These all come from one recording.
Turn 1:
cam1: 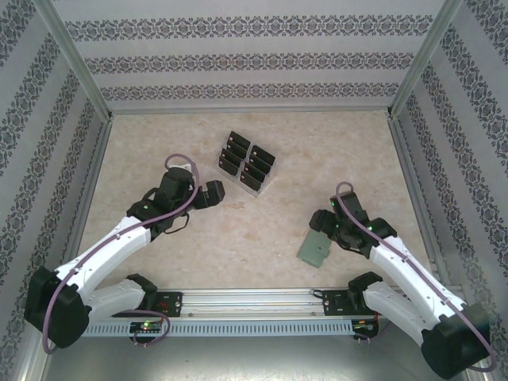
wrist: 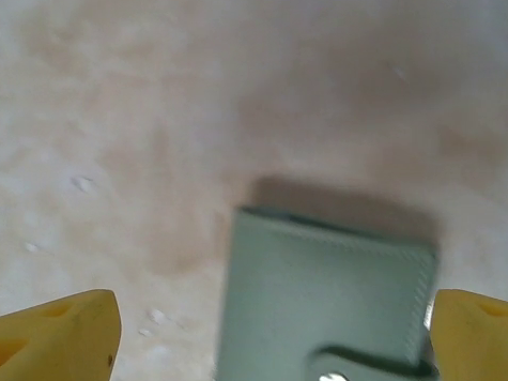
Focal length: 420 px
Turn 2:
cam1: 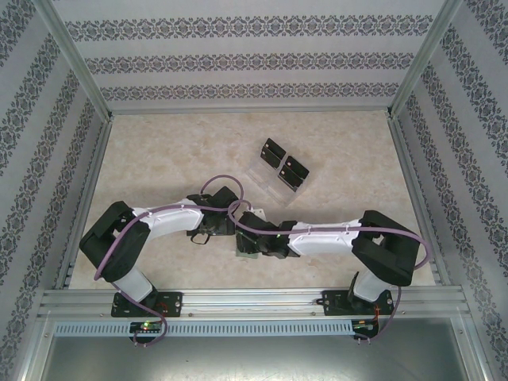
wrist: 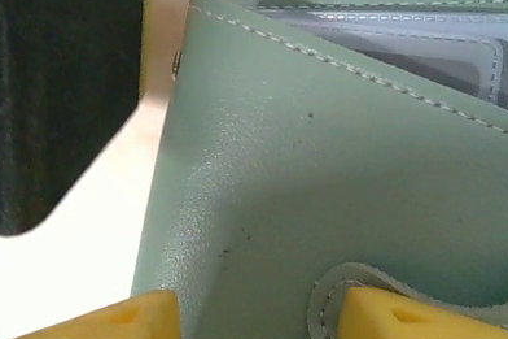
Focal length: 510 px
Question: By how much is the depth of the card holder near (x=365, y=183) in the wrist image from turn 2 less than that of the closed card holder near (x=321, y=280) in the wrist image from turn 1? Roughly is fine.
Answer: 61 millimetres

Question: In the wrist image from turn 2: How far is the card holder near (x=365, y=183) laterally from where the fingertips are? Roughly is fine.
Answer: 18 millimetres to the right

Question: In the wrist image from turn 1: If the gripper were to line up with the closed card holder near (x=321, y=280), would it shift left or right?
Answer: Right

